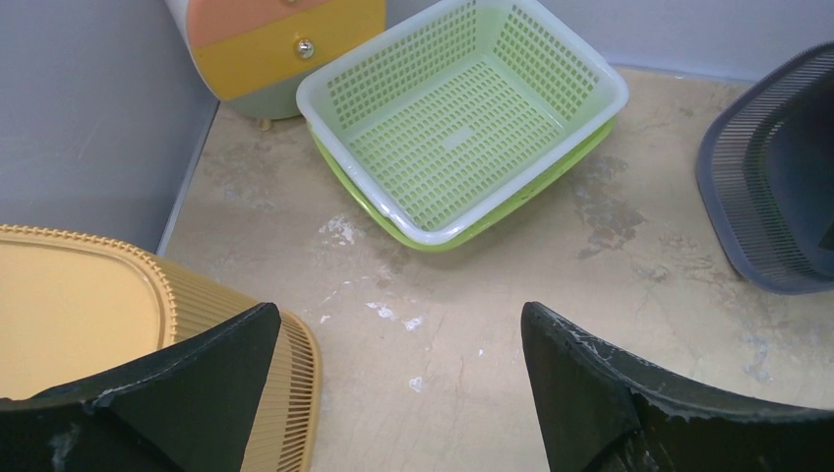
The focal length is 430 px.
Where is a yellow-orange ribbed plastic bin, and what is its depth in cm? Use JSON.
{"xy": [79, 275], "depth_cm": 21.6}
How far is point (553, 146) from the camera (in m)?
0.602
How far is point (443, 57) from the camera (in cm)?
61.5
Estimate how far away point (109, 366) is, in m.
0.201
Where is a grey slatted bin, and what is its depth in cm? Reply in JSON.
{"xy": [765, 154], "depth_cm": 60.3}
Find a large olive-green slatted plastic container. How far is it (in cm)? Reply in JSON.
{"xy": [449, 112], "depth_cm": 61.7}
